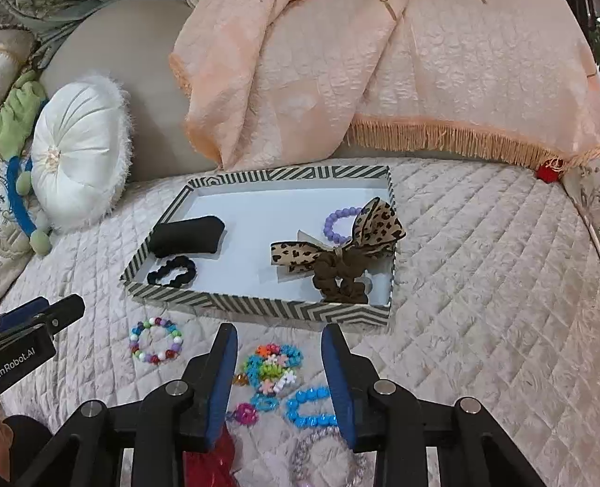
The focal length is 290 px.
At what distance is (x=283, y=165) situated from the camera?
0.514 m

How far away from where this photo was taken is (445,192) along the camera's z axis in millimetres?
382

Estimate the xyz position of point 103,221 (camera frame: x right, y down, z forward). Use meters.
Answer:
(-0.433, -0.054, 0.540)

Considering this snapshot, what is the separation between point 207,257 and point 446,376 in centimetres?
31.6

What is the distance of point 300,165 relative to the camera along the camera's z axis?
50.9 cm

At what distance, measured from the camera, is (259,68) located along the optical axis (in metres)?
0.434

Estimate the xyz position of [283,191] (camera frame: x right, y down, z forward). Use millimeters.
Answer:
(-25, -81, 448)

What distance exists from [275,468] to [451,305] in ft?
0.724

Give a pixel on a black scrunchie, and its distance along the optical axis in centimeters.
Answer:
(173,276), 36.3 centimeters

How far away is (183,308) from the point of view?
12.68 inches

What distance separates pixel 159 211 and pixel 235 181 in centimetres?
17.3

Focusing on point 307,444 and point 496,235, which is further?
point 496,235

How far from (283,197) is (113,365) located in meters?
0.334

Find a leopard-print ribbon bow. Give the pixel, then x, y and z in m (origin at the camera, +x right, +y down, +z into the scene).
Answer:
(375, 228), at (0.078, -0.016, 0.293)

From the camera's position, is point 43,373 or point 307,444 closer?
point 307,444

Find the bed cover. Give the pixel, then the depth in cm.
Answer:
(484, 302), 25.1 cm

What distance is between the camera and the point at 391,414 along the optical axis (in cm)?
6.3

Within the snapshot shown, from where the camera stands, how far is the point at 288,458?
0.183 m

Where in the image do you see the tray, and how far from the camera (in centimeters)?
(253, 302), 27.3 centimeters

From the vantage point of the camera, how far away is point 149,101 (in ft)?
1.758
